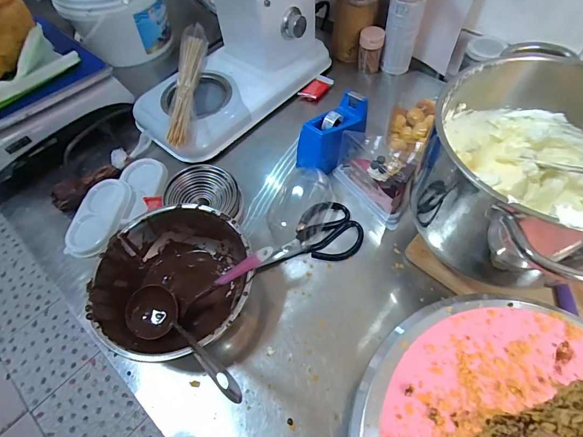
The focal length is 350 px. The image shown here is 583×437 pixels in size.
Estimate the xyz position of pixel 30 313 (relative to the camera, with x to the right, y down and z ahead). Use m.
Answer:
(-0.980, 0.357, 1.296)

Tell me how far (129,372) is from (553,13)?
829mm

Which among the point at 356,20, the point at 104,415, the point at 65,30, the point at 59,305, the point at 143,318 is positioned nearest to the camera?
the point at 143,318

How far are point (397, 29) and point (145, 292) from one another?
656mm

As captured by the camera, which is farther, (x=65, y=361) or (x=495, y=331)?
(x=65, y=361)

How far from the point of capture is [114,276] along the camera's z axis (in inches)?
18.71

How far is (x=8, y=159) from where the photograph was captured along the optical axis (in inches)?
23.65

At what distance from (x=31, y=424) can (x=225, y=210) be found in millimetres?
1115

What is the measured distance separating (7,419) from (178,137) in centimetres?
118.4

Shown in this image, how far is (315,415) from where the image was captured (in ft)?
1.362

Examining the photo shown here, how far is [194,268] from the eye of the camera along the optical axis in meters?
0.533

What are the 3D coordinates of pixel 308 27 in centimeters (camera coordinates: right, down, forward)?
(3.5, -39.8, 72.2)

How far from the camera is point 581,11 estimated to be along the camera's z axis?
0.521 meters

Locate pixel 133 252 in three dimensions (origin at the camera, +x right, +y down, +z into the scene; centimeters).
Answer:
(-22.7, 5.0, 49.9)

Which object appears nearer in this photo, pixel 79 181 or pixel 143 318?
pixel 143 318

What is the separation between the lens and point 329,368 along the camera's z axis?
44.2 centimetres

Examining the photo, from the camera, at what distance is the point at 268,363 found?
455mm

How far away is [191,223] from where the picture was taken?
0.523m

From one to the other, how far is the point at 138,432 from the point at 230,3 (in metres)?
1.213

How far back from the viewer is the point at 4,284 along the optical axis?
4.436ft

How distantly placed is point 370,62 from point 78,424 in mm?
1355

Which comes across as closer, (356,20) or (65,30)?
(356,20)

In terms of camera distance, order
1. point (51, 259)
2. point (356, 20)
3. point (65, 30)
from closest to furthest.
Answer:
point (51, 259) → point (356, 20) → point (65, 30)
